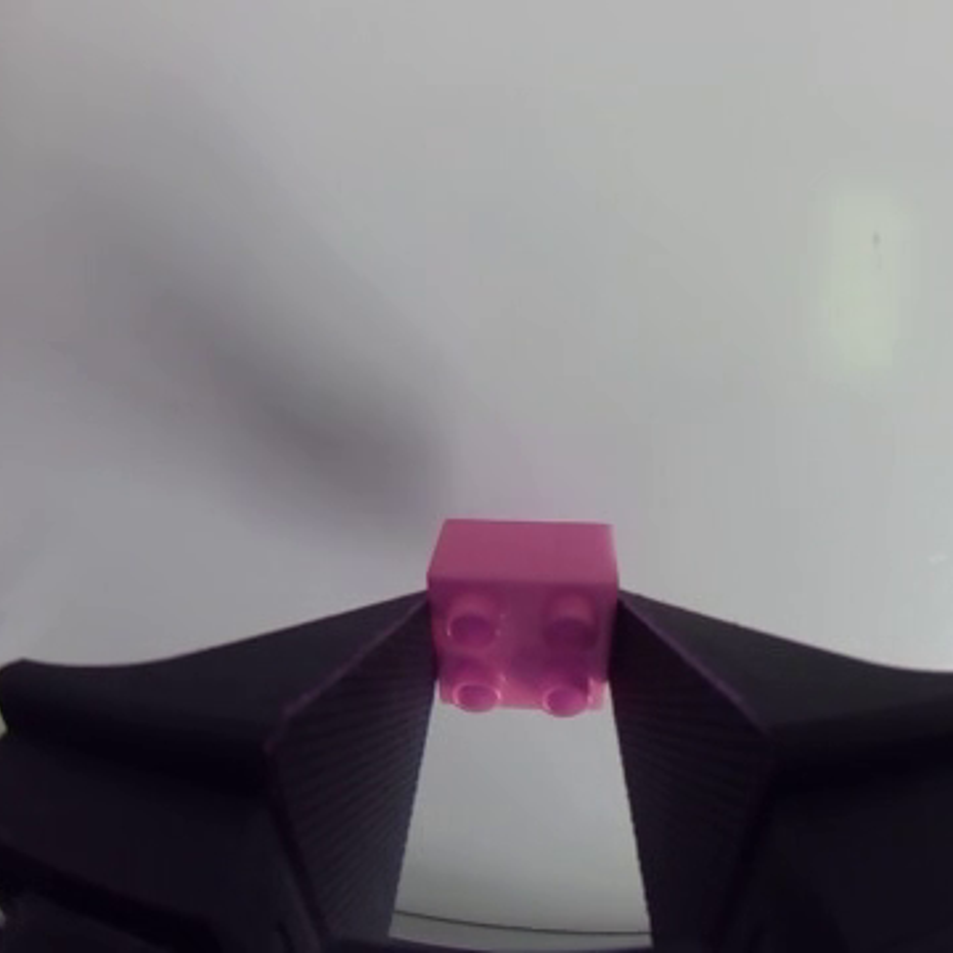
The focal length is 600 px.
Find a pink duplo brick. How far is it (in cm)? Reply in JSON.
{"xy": [520, 573], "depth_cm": 9.4}
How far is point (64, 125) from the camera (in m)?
0.114
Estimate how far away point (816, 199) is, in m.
0.115
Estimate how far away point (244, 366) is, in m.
0.131
